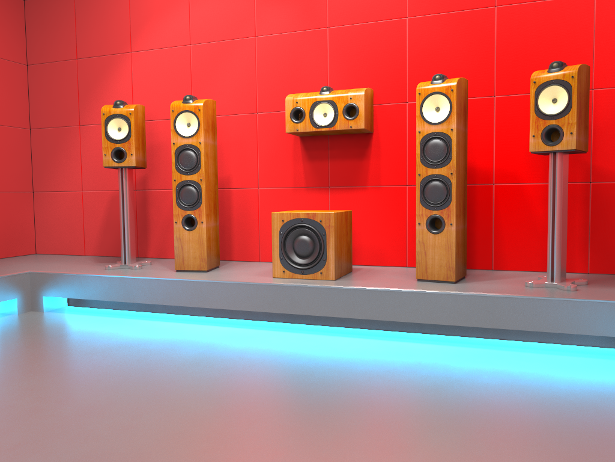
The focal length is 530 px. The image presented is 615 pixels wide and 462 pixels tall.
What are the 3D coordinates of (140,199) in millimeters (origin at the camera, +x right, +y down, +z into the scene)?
(-1235, -233, 3933)

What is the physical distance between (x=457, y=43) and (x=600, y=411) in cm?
217

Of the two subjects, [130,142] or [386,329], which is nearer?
[386,329]

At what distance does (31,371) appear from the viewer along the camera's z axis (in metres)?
2.17

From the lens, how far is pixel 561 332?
7.48ft

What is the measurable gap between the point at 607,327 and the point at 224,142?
253cm

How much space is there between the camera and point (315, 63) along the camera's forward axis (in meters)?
3.40

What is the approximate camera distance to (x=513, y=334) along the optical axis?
254 cm

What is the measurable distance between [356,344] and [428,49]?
1.80 meters

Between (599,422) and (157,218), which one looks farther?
(157,218)

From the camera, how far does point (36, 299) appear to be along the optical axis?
3301mm

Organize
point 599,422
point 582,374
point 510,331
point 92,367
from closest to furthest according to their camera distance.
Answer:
point 599,422 < point 582,374 < point 92,367 < point 510,331

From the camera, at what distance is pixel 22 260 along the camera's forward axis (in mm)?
3911

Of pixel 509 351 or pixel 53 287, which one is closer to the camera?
pixel 509 351

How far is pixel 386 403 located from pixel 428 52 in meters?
2.18

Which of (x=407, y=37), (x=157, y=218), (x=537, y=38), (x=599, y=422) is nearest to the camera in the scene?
(x=599, y=422)

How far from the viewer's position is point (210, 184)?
3.22 meters

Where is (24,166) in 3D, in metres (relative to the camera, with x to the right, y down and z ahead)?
(-2.23, -0.51, 4.21)

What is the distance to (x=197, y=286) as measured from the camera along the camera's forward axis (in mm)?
2892

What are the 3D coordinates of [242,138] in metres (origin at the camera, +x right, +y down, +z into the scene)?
(-0.44, -0.62, 3.61)

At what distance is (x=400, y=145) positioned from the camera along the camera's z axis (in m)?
3.25

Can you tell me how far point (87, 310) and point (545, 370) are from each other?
2.63m

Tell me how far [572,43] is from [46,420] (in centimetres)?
303
